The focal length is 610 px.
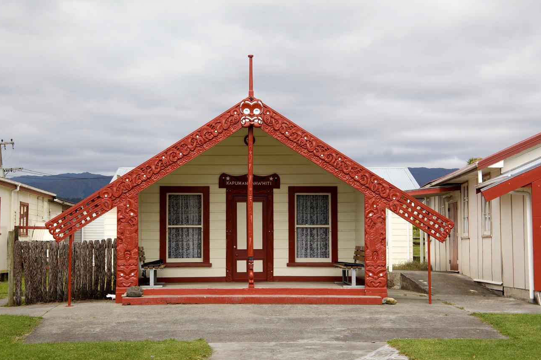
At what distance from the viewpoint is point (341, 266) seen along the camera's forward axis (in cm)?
1399

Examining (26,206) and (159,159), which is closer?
(159,159)

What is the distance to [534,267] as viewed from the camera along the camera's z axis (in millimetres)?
12750

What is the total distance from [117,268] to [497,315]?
7.61 meters

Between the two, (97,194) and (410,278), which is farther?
(410,278)

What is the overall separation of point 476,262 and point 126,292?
9447 millimetres

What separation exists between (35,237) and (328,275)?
1747cm

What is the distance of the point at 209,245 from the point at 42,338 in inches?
241

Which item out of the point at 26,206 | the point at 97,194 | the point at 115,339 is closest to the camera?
the point at 115,339

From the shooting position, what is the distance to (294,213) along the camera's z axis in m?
15.4

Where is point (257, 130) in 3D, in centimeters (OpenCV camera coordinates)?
(-32, -123, 1514)

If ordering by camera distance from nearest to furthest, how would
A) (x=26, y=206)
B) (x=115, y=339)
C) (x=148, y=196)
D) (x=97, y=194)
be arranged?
(x=115, y=339) < (x=97, y=194) < (x=148, y=196) < (x=26, y=206)

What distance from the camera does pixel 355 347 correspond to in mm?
8924

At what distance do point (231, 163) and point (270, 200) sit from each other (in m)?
1.34

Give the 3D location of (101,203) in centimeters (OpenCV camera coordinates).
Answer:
(-353, 49, 1270)

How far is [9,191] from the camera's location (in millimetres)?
24234

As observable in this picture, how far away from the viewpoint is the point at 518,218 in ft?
43.8

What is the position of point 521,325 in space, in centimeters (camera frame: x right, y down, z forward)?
(421, 244, 1027)

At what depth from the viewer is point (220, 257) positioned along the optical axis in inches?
595

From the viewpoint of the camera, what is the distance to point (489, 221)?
612 inches

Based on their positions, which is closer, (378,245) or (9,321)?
(9,321)

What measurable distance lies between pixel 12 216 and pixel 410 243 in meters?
17.1

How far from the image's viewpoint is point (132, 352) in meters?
8.25
